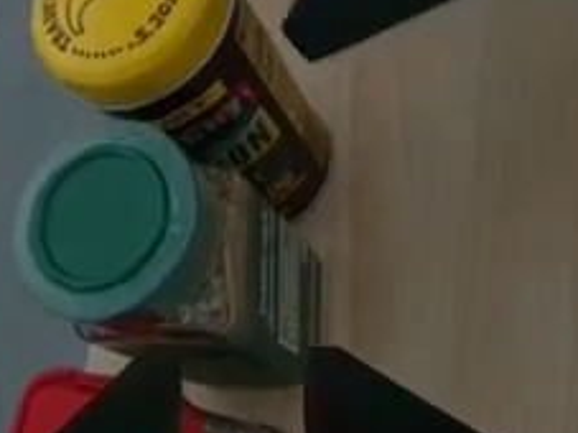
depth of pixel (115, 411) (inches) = 3
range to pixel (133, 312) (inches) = 7
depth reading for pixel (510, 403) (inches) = 9
